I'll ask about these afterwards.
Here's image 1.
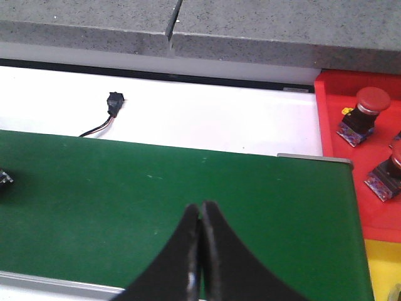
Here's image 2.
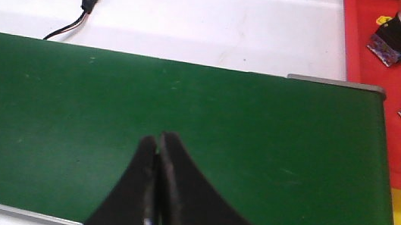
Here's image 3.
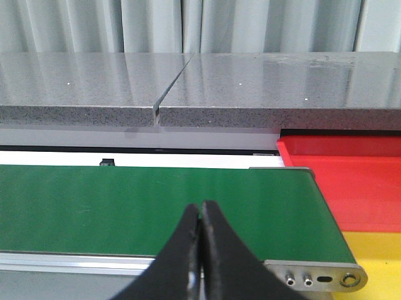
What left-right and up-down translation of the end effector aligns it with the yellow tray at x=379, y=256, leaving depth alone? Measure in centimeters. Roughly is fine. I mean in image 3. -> right 19 cm, down 17 cm
